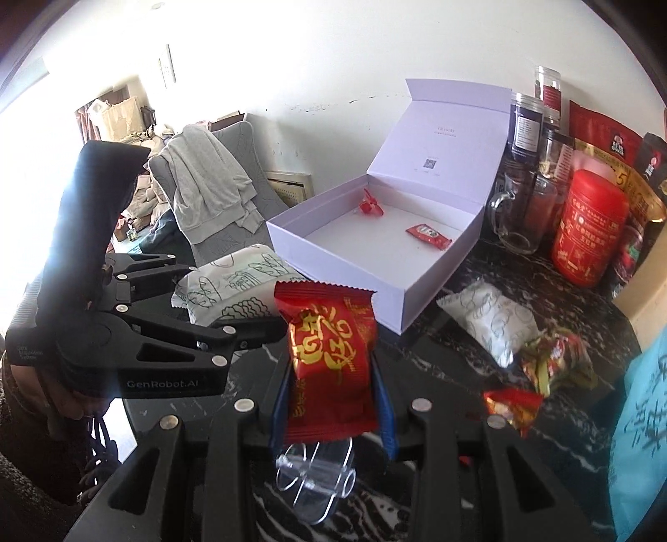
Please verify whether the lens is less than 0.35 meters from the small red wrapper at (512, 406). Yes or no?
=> Yes
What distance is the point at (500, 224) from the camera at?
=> Roughly 29.7 centimeters
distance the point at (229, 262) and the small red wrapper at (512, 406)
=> Roughly 23.8 centimeters
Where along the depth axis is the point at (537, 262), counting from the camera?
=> Roughly 29.1 centimeters
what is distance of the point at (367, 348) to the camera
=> Roughly 11.0 centimeters
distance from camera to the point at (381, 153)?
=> Roughly 42.4 centimeters
